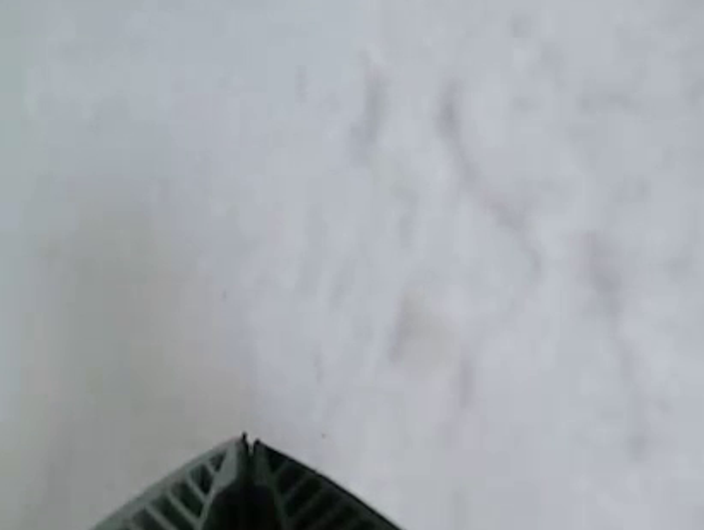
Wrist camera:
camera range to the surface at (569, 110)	16.0 cm
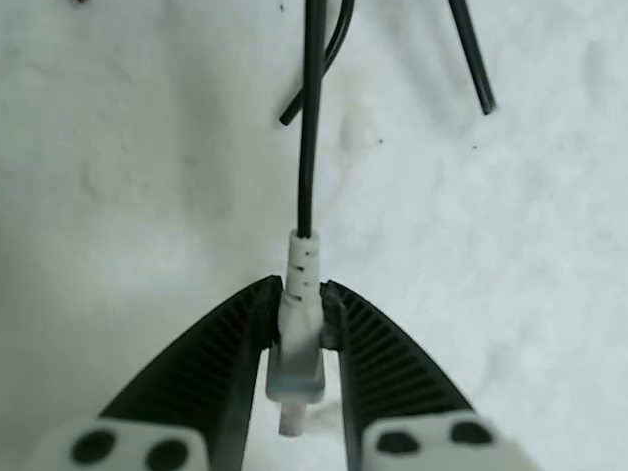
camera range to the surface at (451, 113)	13.7 cm
